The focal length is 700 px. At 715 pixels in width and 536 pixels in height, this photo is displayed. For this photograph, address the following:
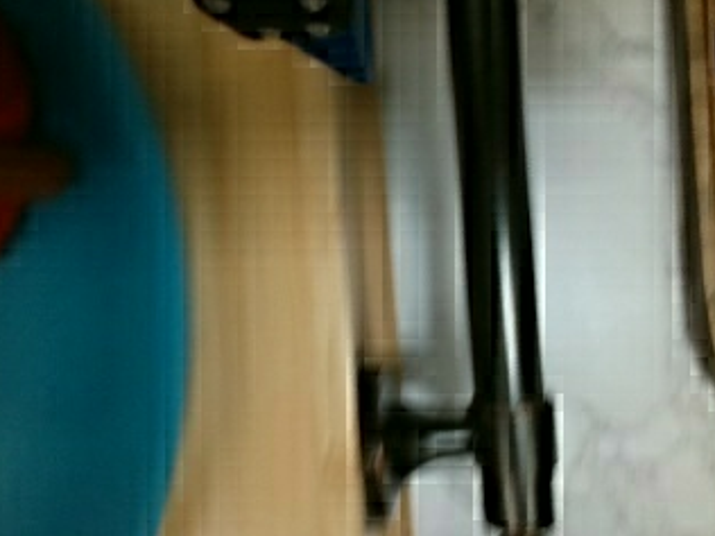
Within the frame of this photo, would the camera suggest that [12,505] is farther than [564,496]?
No

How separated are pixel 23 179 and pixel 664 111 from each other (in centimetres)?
23.7

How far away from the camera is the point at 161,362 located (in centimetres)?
15.1

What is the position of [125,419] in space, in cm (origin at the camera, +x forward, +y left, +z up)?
(15.7, 5.0, -3.3)

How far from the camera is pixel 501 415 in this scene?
20.0 centimetres

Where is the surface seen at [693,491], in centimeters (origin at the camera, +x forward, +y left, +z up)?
(27.9, -13.7, -9.1)

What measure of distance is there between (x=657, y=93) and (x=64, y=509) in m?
0.252

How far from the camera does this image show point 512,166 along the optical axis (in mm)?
200

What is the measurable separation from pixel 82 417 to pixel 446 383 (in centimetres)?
16.1

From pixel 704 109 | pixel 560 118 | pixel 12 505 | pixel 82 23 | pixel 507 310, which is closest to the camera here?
pixel 82 23

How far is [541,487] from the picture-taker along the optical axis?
20.0 centimetres

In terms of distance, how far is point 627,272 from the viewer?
28.0 cm

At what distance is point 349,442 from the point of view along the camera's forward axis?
0.165 m

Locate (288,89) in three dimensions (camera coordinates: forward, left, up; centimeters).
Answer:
(16.6, 1.6, 4.2)

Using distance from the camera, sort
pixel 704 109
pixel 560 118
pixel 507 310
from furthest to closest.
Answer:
pixel 560 118
pixel 704 109
pixel 507 310

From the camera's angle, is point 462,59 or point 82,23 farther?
point 462,59

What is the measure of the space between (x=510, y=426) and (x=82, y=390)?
113 mm

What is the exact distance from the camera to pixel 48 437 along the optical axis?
168 millimetres

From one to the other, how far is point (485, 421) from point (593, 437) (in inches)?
4.12

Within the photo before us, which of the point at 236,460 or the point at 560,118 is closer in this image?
the point at 236,460

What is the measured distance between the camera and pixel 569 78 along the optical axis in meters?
0.281

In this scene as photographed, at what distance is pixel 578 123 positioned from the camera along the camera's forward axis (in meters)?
0.281

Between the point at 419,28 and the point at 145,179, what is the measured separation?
175 mm
